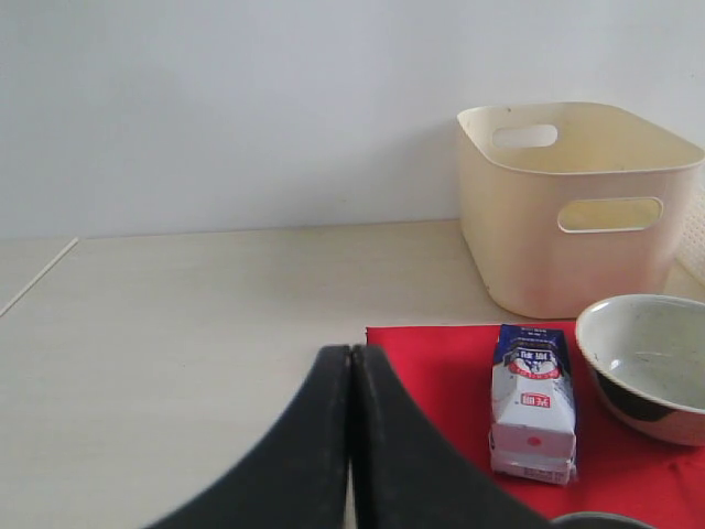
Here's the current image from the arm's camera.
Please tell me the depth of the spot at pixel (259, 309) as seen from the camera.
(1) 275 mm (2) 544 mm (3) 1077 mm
2

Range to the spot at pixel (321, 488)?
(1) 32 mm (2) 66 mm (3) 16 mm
2

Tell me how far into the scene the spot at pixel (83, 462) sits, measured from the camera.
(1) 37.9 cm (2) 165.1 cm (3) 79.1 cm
1

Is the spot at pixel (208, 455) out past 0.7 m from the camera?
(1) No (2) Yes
1

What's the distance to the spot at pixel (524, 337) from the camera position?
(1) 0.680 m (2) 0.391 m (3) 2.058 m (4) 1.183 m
2

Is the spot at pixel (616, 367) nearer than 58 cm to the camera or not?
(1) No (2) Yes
2

